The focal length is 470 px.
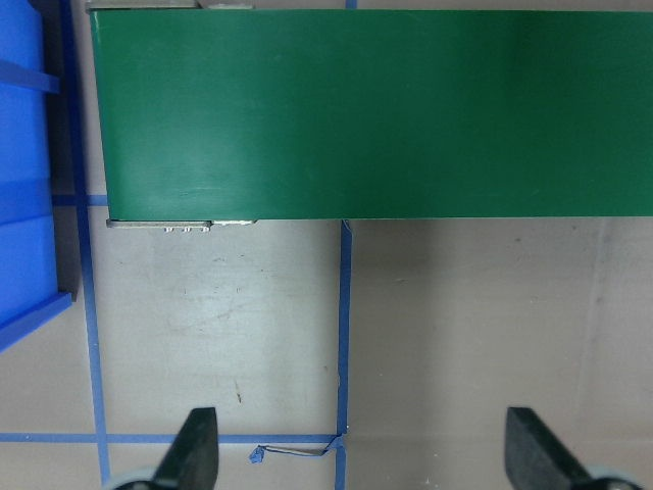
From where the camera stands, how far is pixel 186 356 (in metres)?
0.458

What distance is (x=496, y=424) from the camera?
47.9 cm

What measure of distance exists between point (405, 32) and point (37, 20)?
0.297 metres

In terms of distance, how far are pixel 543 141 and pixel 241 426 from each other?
37.8 cm

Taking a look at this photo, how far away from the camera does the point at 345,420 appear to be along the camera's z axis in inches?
18.67

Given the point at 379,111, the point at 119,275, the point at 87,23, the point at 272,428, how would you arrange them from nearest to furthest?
the point at 379,111 < the point at 87,23 < the point at 119,275 < the point at 272,428

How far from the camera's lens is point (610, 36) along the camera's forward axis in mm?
342

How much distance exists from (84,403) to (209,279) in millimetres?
181

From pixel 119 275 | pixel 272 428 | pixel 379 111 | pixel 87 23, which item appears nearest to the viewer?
pixel 379 111

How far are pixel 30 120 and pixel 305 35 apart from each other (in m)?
0.233

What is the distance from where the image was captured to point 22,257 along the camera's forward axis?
14.91 inches

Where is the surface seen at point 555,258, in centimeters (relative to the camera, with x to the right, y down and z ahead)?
(21.4, 1.1, 44.7)

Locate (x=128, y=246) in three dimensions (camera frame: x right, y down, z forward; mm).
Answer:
(-185, 0, 435)

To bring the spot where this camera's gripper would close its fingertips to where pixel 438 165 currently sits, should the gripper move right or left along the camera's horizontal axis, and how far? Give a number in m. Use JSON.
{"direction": "right", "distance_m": 0.070}

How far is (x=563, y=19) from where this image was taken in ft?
1.113

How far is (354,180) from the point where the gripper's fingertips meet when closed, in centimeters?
22.6

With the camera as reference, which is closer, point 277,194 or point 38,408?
point 277,194

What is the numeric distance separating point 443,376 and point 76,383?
0.360 metres

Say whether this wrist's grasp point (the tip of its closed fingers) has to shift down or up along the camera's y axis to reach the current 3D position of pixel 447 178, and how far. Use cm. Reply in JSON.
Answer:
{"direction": "up", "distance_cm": 11.0}

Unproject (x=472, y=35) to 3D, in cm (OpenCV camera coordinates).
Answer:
(10.4, -15.3, 34.1)

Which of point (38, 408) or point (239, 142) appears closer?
point (239, 142)

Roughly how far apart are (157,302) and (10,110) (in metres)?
0.197

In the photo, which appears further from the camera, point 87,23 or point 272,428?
point 272,428

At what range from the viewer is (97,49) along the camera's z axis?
33.6 centimetres

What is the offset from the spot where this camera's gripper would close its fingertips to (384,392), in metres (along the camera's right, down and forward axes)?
(0.042, 0.087, 0.309)

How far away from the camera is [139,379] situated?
46.2cm

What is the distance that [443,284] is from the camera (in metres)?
0.449
